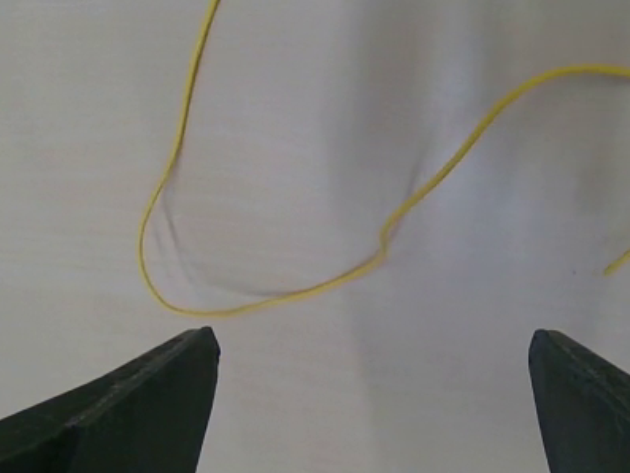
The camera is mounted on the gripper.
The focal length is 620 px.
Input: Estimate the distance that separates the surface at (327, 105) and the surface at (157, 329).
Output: 0.132 m
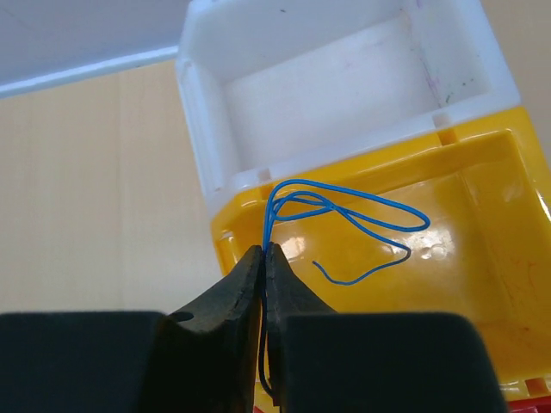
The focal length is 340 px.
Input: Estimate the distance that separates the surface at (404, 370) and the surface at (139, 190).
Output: 0.282 m
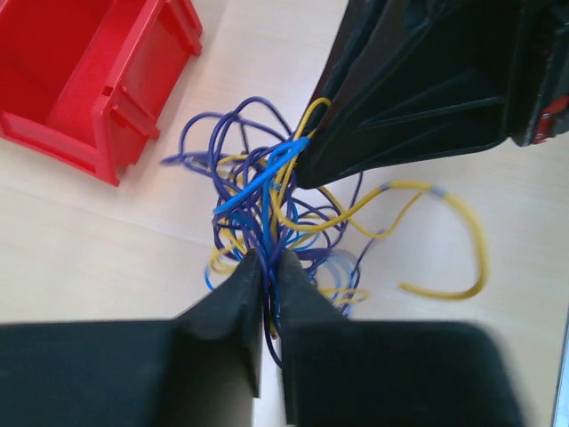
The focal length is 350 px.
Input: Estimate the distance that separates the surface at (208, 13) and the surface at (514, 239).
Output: 0.337 m
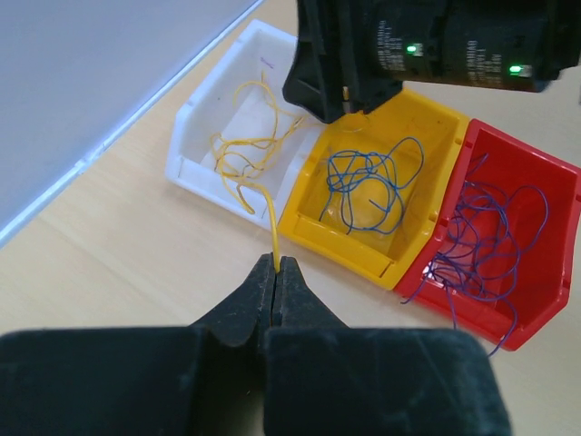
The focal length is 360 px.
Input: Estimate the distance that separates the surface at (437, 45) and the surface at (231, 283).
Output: 0.254 m
